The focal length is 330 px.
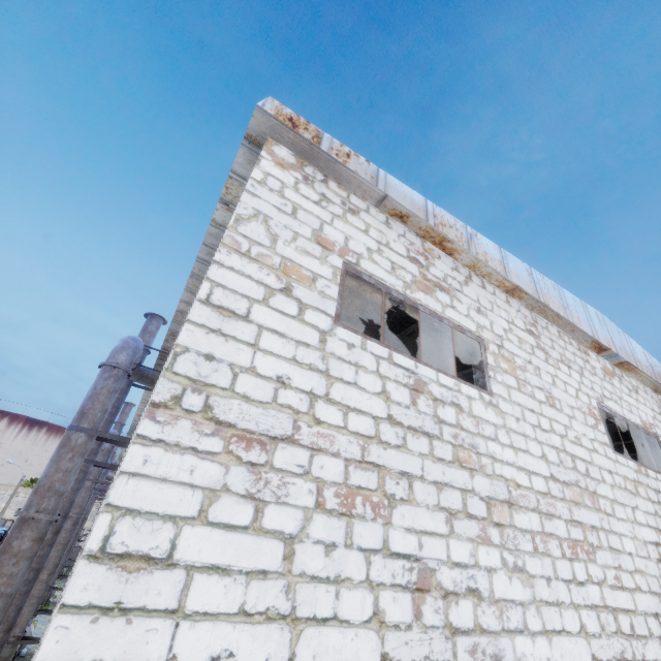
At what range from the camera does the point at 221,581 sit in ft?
7.57

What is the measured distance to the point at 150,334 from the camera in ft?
41.3

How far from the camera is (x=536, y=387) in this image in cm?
584

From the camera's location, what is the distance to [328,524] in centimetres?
288

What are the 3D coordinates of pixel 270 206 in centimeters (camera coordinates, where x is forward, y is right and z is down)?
(416, -76, -157)

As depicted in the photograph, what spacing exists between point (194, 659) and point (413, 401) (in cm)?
298

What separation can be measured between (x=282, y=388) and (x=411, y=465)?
170 centimetres

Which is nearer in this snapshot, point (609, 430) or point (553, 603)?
point (553, 603)

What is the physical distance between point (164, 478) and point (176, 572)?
23.5 inches

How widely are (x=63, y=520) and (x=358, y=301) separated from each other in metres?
10.3

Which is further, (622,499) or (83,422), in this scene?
(83,422)

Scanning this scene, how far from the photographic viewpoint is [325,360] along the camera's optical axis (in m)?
3.60

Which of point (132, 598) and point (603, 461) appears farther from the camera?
point (603, 461)

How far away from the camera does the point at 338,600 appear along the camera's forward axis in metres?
2.66

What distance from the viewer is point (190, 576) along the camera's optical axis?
2230 mm

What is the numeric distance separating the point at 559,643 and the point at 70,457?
8588 mm

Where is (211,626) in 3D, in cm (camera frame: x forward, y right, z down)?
(218, -79, 195)

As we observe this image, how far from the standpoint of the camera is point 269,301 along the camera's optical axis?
3.54 m

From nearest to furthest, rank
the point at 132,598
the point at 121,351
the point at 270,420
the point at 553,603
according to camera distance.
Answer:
the point at 132,598, the point at 270,420, the point at 553,603, the point at 121,351

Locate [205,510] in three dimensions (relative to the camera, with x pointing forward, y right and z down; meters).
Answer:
(2.43, -0.92, 1.33)

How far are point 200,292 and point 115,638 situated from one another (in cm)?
248

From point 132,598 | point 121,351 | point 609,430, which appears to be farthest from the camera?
point 609,430

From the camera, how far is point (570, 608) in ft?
13.1
